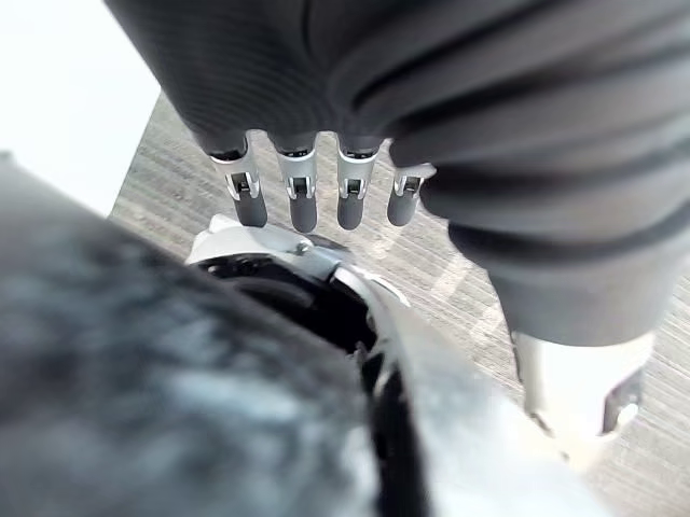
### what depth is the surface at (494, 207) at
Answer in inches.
Somewhere near 2.4 inches.

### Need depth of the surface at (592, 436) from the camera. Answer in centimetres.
Maybe 8.6 centimetres.

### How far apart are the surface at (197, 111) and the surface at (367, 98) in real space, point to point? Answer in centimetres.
5.1 centimetres or so.

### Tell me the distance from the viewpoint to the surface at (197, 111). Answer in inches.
I'd say 3.5 inches.

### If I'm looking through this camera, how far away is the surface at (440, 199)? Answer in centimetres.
Around 7.1 centimetres.

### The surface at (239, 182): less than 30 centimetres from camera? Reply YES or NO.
YES.

